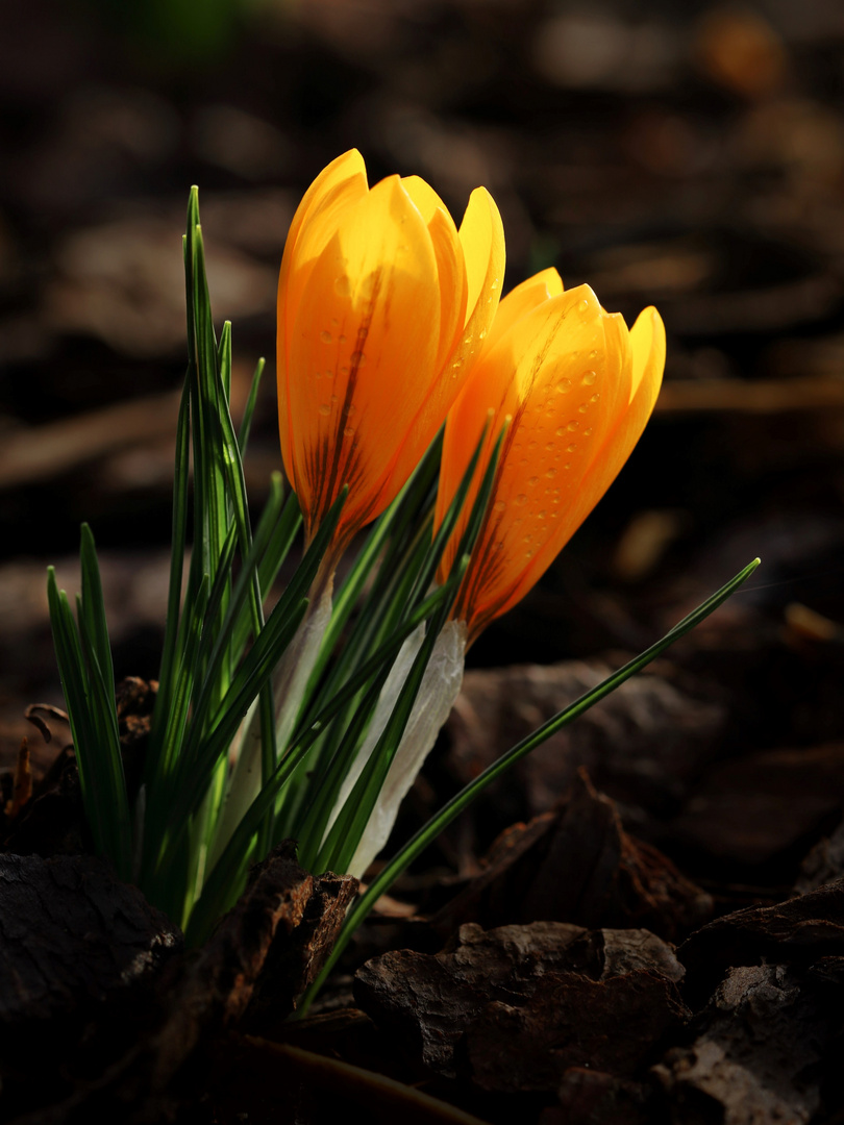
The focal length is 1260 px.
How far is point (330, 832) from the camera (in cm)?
11.8
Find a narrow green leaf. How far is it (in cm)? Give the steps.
Position in the image: (504, 765)
Opposite edges: (298, 1011), (758, 559)
Size in the image = √((758 − 298)² + (1011 − 559)²) = 645 px
Real size ≈ 5.9 cm
Depth = focal length × real size ÷ size in the image = 1260 × 5.9 ÷ 645 = 11.5 cm
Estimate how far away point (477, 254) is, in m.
0.110
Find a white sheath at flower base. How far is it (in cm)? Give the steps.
Position in the image: (284, 718)
Opposite edges: (211, 859), (329, 582)
Size in the image = √((329 − 211)² + (859 − 582)²) = 301 px
Real size ≈ 2.9 cm
Depth = focal length × real size ÷ size in the image = 1260 × 2.9 ÷ 301 = 12.1 cm
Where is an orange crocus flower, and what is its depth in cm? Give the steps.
Position in the image: (376, 332)
Opposite edges: (332, 558), (410, 177)
Size in the image = √((410 − 332)² + (558 − 177)²) = 389 px
Real size ≈ 3.3 cm
Depth = focal length × real size ÷ size in the image = 1260 × 3.3 ÷ 389 = 10.7 cm
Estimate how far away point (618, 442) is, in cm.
11.2
